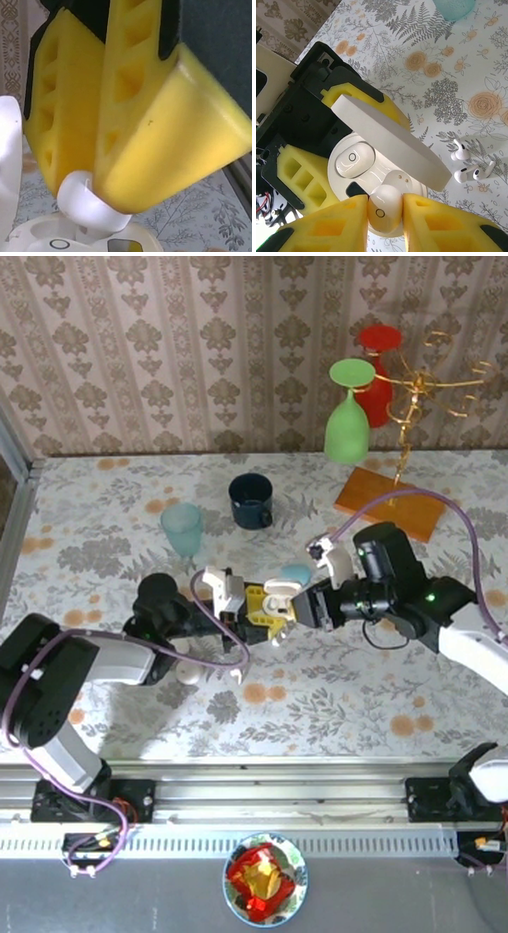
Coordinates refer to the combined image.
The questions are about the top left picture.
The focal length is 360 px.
Prompt: How much more remote from the camera is the point at [19, 89] than the point at [172, 172] (cm)? Format: JSON
Response: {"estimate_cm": 60.3}

Prompt: How much more remote from the camera is the point at [23, 24] than the point at [119, 19] (cm)? Format: JSON
Response: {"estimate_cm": 55.4}

Prompt: Could you tell me how far apart the point at [19, 89] and the point at [101, 207] really are (cm)? Format: JSON
Response: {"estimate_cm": 64.1}

Prompt: How long would a straight line from the point at [23, 24] to the point at [206, 170] be (cm)? Format: JSON
Response: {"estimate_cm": 62.7}

Prompt: I need the actual distance from the point at [217, 129] to the point at [119, 19], not the on-screen one. (in cm) Format: JSON
Response: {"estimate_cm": 3.7}

